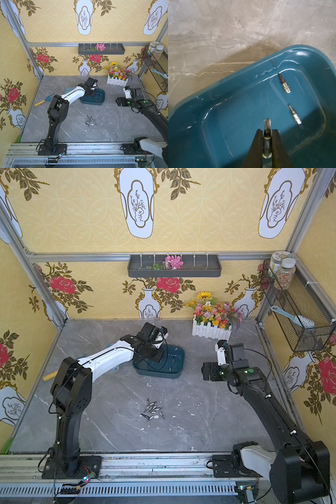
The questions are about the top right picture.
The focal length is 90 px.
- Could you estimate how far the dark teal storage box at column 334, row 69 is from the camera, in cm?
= 11.3
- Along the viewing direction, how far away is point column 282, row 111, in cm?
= 17.8
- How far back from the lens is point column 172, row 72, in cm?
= 22.2
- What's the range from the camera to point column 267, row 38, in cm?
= 20.3
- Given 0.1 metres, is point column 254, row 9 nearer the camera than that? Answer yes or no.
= No
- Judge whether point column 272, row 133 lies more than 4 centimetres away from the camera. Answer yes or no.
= Yes
